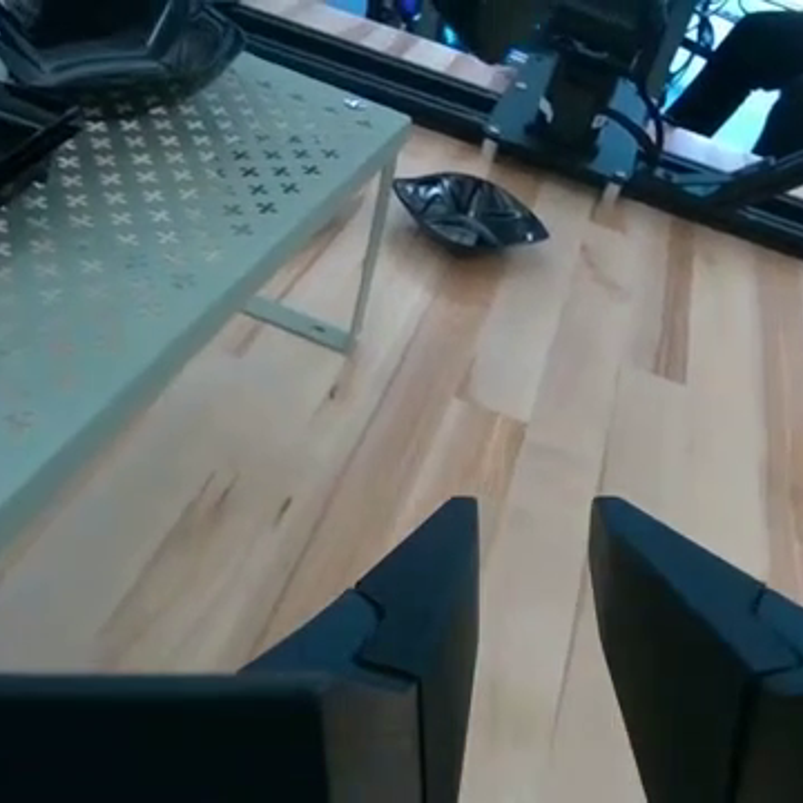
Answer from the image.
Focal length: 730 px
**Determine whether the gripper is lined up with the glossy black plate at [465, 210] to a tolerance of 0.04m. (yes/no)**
yes

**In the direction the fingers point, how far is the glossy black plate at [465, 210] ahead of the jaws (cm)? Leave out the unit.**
41.4

